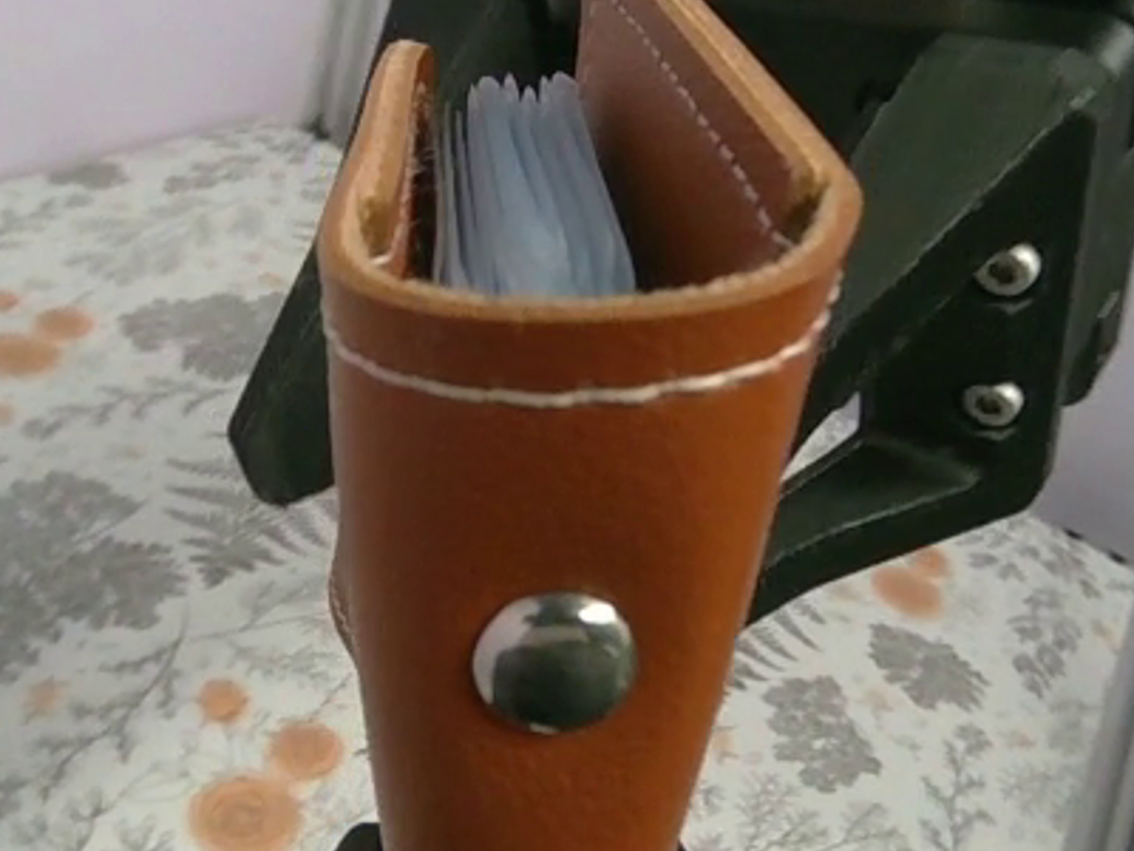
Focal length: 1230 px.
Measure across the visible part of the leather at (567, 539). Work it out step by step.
True span ≈ 1.9 cm
Edge pixels: (338, 475), (750, 591)
Apparent span = √((750 − 338)² + (591 − 475)²) = 428 px
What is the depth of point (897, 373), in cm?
16.0
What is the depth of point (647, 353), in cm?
4.5
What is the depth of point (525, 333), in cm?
4.5
